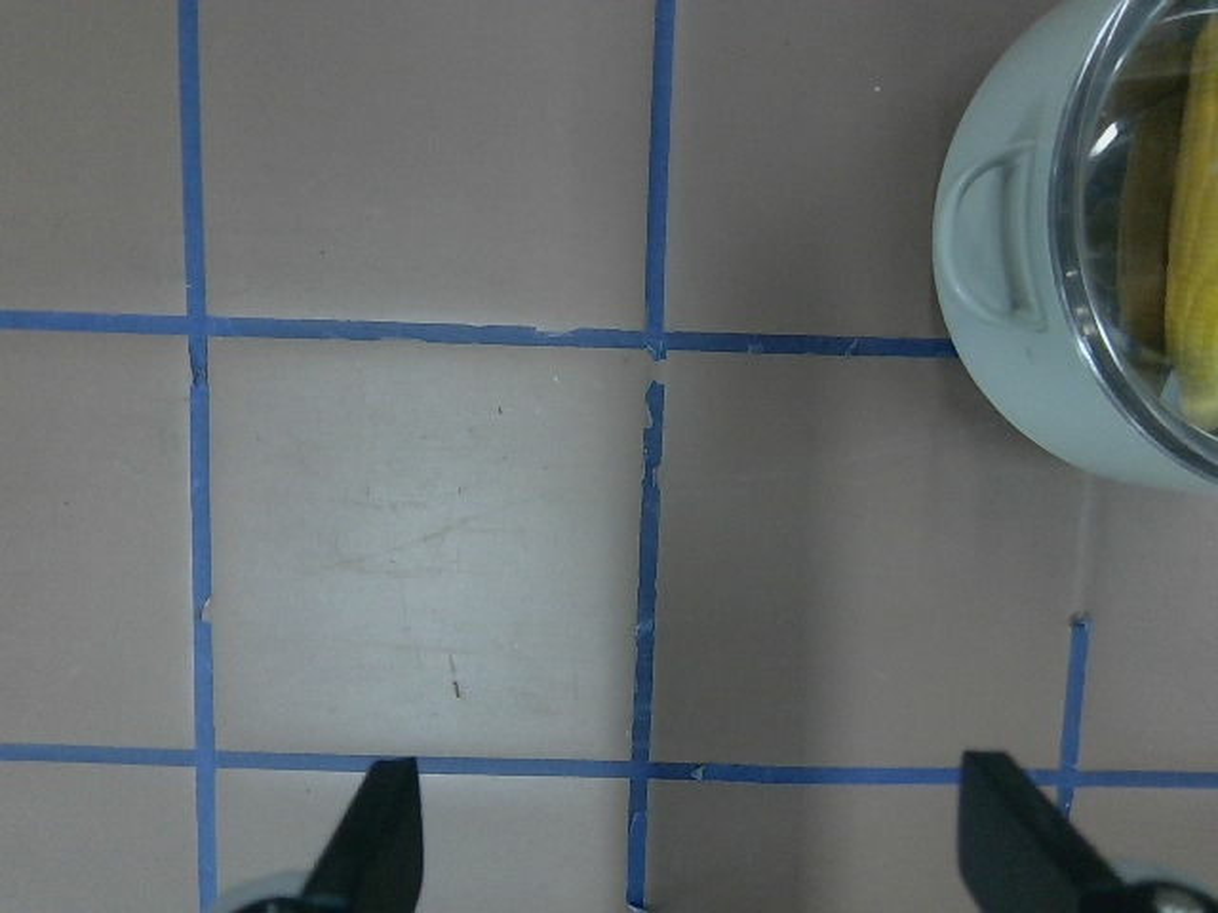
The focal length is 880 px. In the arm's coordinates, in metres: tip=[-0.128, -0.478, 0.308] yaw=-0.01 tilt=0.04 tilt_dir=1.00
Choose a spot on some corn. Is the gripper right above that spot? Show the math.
Corn: pixel (1186, 328)
Going straight down, the gripper lands at: (629, 521)
Gap right in the picture: about 0.243 m
Gap up in the picture: about 0.093 m
Picture right, in the arm's axes = (cos(yaw), sin(yaw)) = (cos(-0.01), sin(-0.01)) = (1.000, -0.010)
Picture up, in the arm's axes = (-sin(yaw), cos(yaw)) = (0.010, 1.000)
Move = gap right * picture right + gap up * picture up = 0.243 * (1.000, -0.010) + 0.093 * (0.010, 1.000) = (0.244, 0.091) m
Target = tip + move = (-0.128, -0.478) + (0.244, 0.091) = (0.116, -0.387) m
Length of the move = sqrt(0.244^2 + 0.091^2) = 0.260 m
Lined up (within 0.02 m)? 0.260 >= 0.02, so no
